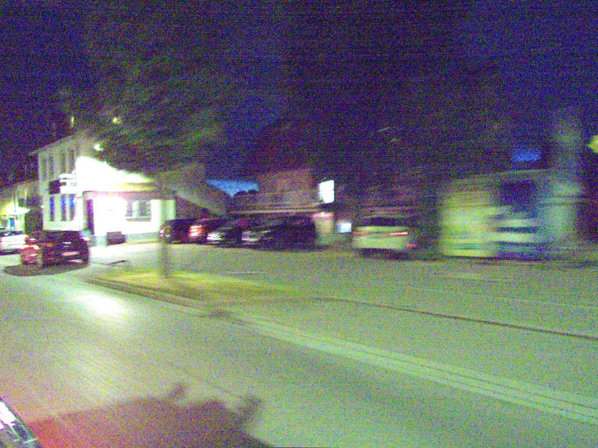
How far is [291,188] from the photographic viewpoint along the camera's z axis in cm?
2791

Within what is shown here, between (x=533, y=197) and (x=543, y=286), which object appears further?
(x=533, y=197)

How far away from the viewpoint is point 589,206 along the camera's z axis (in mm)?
17020

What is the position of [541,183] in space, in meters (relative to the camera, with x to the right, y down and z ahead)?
(6.00, -0.98, 9.26)

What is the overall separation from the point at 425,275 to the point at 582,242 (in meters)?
6.39

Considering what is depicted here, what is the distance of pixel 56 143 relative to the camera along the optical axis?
25.7 m

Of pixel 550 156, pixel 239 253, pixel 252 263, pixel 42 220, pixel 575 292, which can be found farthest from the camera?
pixel 550 156

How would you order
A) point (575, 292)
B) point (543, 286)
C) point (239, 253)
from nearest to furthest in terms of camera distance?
point (575, 292) < point (543, 286) < point (239, 253)

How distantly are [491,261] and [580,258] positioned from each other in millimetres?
1904

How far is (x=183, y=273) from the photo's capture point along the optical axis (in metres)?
10.2

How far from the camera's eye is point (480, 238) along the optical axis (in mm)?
10144

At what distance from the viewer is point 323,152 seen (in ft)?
49.4

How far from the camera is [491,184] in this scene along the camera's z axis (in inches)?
390

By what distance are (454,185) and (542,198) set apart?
2178 millimetres

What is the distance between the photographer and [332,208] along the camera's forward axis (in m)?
25.4

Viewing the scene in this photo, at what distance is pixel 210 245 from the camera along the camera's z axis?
67.9ft

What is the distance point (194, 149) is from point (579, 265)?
376 inches

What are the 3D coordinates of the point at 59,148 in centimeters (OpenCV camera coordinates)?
(-1726, -530, 2672)

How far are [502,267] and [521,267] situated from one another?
43cm

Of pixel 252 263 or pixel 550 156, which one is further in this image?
pixel 550 156

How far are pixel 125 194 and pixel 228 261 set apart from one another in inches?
617

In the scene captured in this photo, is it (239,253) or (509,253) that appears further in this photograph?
(239,253)

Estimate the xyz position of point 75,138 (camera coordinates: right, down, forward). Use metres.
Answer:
(-14.76, -5.49, 24.50)
